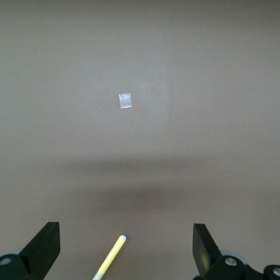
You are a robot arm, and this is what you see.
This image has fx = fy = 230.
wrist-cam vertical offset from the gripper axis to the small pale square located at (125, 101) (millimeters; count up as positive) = 121
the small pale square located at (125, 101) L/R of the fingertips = left
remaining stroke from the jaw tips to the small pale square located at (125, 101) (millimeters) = 321
